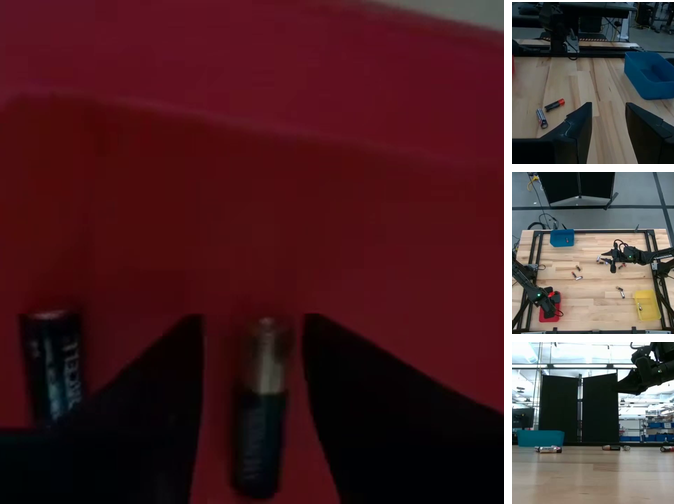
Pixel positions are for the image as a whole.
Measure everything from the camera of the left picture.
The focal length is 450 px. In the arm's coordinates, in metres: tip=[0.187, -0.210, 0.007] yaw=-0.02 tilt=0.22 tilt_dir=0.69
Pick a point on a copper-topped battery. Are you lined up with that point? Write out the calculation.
Copper-topped battery: pixel (258, 399)
Spot straight below the gripper: (241, 318)
Gap right in the image ~ 0.002 m
Gap up in the image ~ -0.019 m
Image right, in the arm's axes = (cos(yaw), sin(yaw)) = (cos(-0.02), sin(-0.02)) = (1.000, -0.020)
Image up, in the arm's axes = (-sin(yaw), cos(yaw)) = (0.020, 1.000)
Move = gap right * image right + gap up * image up = 0.002 * (1.000, -0.020) + (-0.019) * (0.020, 1.000) = (0.002, -0.019) m
Goal = tip + move = (0.187, -0.210) + (0.002, -0.019) = (0.189, -0.229) m
Distance to move = sqrt(0.002**2 + (-0.019)**2) = 0.019 m
Lined up (within 0.02 m)? 0.019 < 0.02, so yes
